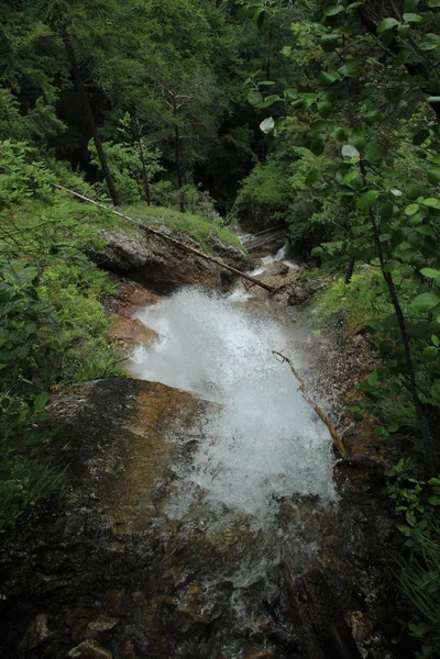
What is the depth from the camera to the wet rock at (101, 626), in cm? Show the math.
Edges: (84, 634), (118, 619)
True size parallel to the image plane ≈ 27.9 cm
Apparent size = sqrt((118 - 84)^2 + (634 - 619)^2) = 37 px
Focal length ≈ 370 px
Depth = focal length * true size / apparent size = 370 * 27.9 / 37 = 279.0 cm
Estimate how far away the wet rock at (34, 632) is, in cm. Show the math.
Edges: (47, 616), (22, 651)
True size parallel to the image plane ≈ 31.2 cm
Apparent size = sqrt((47 - 22)^2 + (651 - 616)^2) = 43 px
Depth = focal length * true size / apparent size = 370 * 31.2 / 43 = 268.5 cm
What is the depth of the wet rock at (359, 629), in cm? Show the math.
Edges: (354, 610), (367, 644)
True size parallel to the image plane ≈ 28.3 cm
Apparent size = sqrt((367 - 354)^2 + (644 - 610)^2) = 36 px
Depth = focal length * true size / apparent size = 370 * 28.3 / 36 = 290.9 cm
